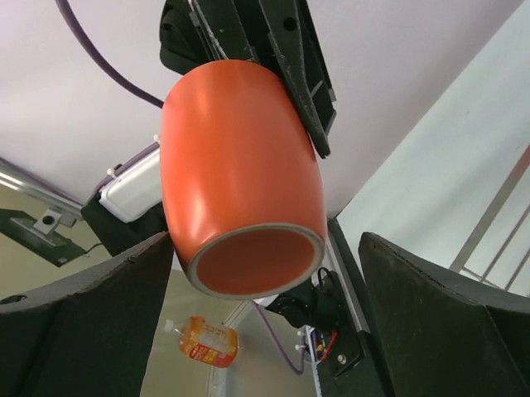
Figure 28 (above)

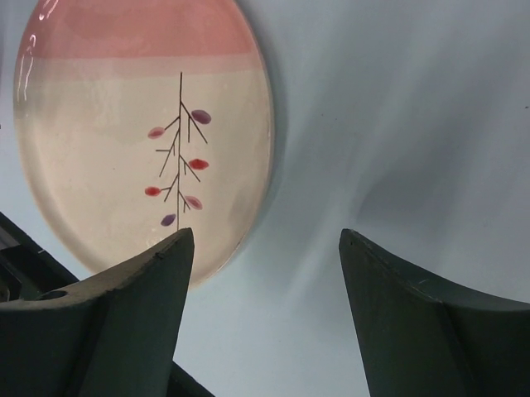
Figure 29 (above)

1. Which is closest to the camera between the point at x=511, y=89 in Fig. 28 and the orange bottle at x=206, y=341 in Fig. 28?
The point at x=511, y=89 in Fig. 28.
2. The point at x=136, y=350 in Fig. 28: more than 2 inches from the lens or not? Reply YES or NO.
YES.
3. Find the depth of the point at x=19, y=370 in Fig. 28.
Approx. 2.4 inches.
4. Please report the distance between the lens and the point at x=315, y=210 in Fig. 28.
Approx. 5.2 inches.
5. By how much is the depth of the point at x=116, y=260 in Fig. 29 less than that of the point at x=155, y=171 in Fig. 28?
5.8 inches.
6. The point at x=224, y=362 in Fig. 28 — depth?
Approx. 33.5 inches.
